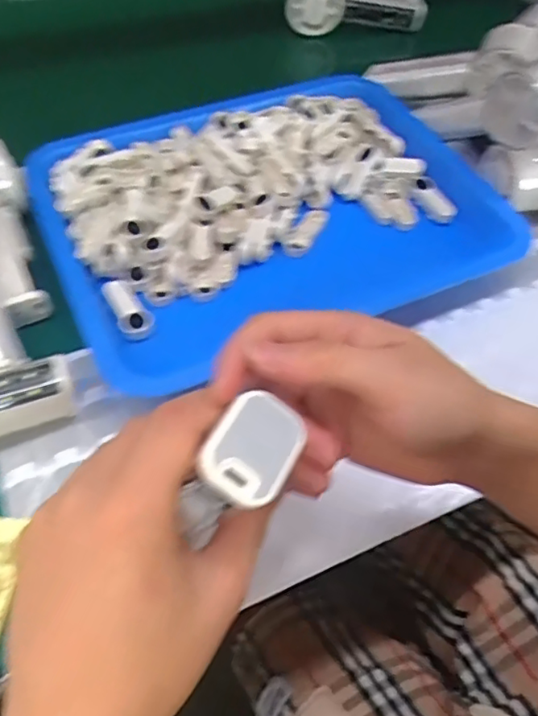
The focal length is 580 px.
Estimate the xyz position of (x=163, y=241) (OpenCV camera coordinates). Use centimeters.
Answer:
(-7.5, -8.3, 40.9)

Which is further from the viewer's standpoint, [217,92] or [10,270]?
[217,92]

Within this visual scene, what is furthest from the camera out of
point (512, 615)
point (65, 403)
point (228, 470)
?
point (512, 615)

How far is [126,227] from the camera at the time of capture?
1.367 feet

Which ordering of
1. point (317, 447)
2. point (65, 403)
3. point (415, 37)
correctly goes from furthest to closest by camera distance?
point (415, 37)
point (65, 403)
point (317, 447)

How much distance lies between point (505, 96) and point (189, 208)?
254mm

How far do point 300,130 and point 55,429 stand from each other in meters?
0.323

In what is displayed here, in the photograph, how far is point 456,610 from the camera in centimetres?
50.8

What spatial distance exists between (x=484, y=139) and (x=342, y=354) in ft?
1.143

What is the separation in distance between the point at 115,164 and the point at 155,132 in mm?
55

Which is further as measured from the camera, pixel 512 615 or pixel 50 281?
pixel 512 615

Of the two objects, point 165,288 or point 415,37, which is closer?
point 165,288

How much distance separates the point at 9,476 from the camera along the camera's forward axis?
34.0 centimetres

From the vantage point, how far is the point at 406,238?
0.471m

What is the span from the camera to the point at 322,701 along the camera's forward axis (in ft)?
1.500

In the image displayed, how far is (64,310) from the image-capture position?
401mm

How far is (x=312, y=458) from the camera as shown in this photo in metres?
0.236

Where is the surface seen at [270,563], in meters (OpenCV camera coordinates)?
(0.001, 0.116, 0.327)

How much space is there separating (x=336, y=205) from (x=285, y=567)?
29.4 centimetres

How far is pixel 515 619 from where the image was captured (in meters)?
0.486

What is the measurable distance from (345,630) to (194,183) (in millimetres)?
397

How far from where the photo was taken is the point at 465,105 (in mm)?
487

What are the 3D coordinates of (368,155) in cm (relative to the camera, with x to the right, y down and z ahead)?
(8.5, -17.3, 49.1)
